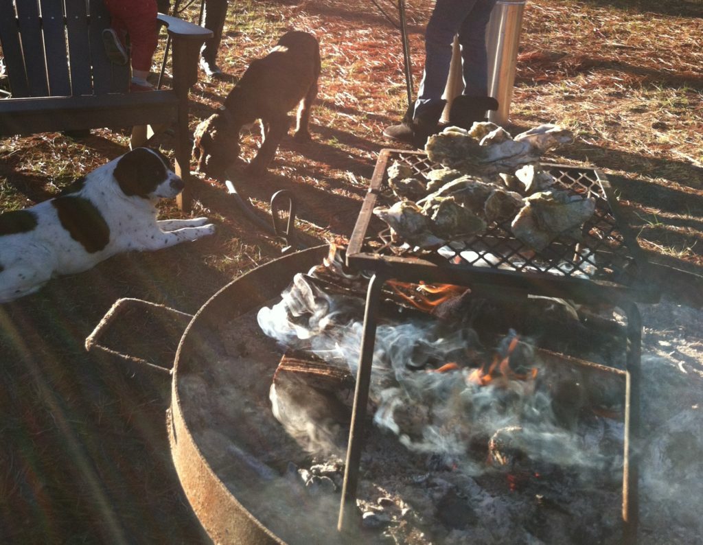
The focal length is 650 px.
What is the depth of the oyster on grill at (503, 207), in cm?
229.5
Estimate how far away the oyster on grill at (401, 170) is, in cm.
261.7
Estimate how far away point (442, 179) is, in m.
2.498
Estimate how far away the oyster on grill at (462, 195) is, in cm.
231.2
